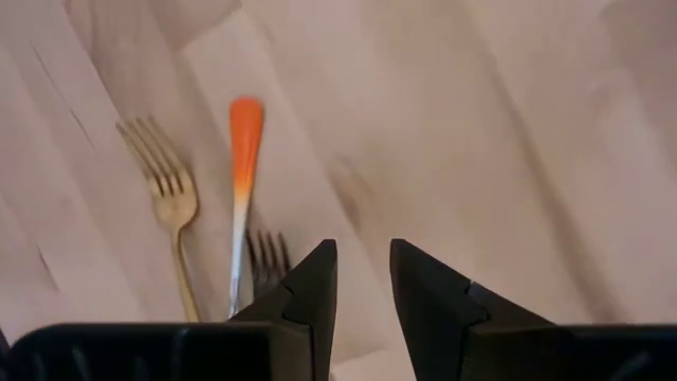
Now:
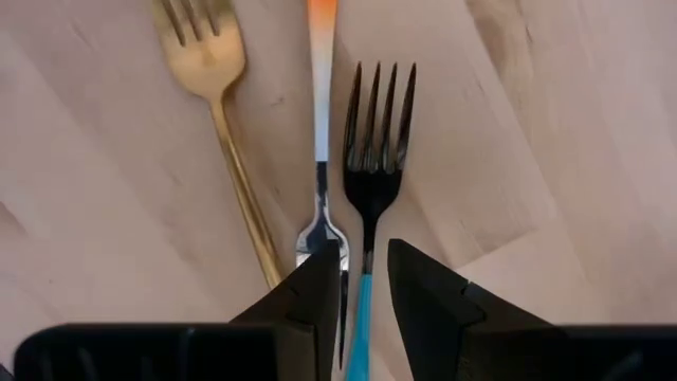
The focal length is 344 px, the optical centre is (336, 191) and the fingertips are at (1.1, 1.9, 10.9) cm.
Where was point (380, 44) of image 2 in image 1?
[279, 207]
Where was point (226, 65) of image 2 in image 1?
[186, 211]
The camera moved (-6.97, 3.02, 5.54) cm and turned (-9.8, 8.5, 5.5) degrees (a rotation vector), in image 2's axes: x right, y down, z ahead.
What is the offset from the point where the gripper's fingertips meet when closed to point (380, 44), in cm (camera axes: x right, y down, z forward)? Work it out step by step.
In image 1: (279, 207)
Lens distortion: small
Without the rotation = (279, 207) rotated by (9.8, -8.5, -5.5) degrees = (223, 156)
Parallax in x = 223 - 380 = -157 px
Pixels from centre = 223 - 336 = -113 px
Depth = (focal length * move right - pixels from centre * move ahead) / parallax = (344 * (-6.97) - (-113) * 5.54) / (-157) = (-2397.68 - (-626.02)) / (-157) = -1771.66 / (-157) = 11.3 cm
Right of the camera = (x - centre x) * depth / focal length = (380 - 336) * 11.3 / 344 = 1.4 cm
Down from the camera = (y - centre y) * depth / focal length = (44 - 191) * 11.3 / 344 = -4.8 cm
From the fingertips = (right, down, depth) - fingertips = (1.4, -4.8, 11.3) - (1.1, 1.9, 10.9) = (0.3, -6.7, 0.4) cm
Between the fingers? no
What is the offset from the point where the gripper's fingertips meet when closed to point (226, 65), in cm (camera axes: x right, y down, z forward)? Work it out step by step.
In image 1: (186, 211)
Lens distortion: small
Without the rotation = (186, 211) rotated by (9.8, -8.5, -5.5) degrees = (120, 169)
Parallax in x = 120 - 226 = -106 px
Pixels from centre = 120 - 336 = -216 px
Depth = (focal length * move right - pixels from centre * move ahead) / parallax = (344 * (-6.97) - (-216) * 5.54) / (-106) = (-2397.68 - (-1196.64)) / (-106) = -1201.04 / (-106) = 11.3 cm
Right of the camera = (x - centre x) * depth / focal length = (226 - 336) * 11.3 / 344 = -3.6 cm
Down from the camera = (y - centre y) * depth / focal length = (65 - 191) * 11.3 / 344 = -4.1 cm
From the fingertips = (right, down, depth) - fingertips = (-3.6, -4.1, 11.3) - (1.1, 1.9, 10.9) = (-4.7, -6.0, 0.4) cm
Between the fingers? no
